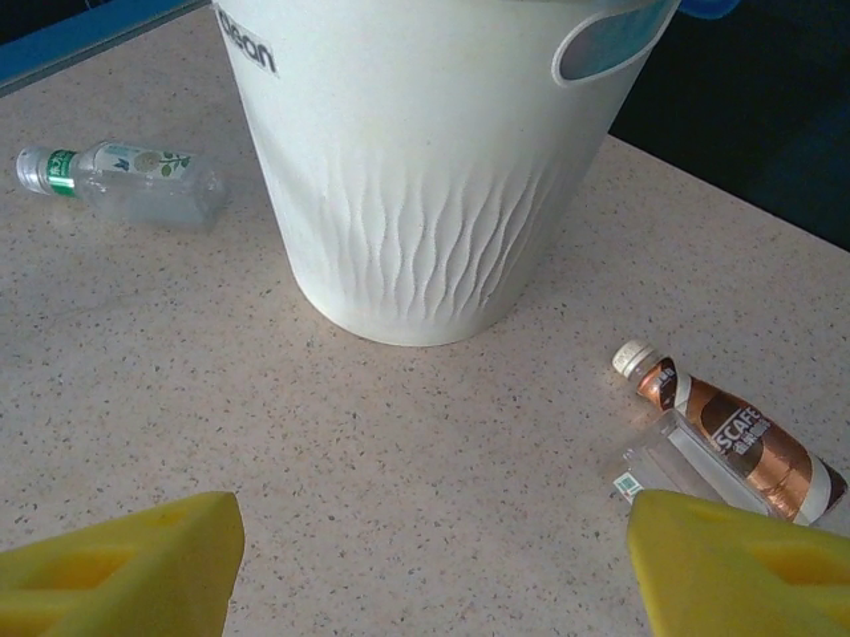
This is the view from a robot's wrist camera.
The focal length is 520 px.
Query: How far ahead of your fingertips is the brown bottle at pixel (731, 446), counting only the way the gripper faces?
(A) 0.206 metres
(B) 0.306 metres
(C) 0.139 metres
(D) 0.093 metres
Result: (A) 0.206 metres
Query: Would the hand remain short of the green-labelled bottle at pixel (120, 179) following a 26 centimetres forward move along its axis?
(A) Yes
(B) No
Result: (A) Yes
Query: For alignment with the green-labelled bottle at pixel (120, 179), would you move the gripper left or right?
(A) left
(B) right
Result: (A) left
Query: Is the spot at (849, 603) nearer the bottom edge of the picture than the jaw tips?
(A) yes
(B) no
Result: (A) yes
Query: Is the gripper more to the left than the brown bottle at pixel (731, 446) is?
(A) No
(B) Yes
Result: (B) Yes
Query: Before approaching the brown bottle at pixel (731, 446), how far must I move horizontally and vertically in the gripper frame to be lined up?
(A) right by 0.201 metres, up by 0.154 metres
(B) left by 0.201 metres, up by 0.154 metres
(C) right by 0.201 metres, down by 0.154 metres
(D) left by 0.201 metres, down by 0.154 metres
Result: (C) right by 0.201 metres, down by 0.154 metres
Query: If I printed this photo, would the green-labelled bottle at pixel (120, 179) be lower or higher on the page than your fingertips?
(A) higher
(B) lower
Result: (A) higher
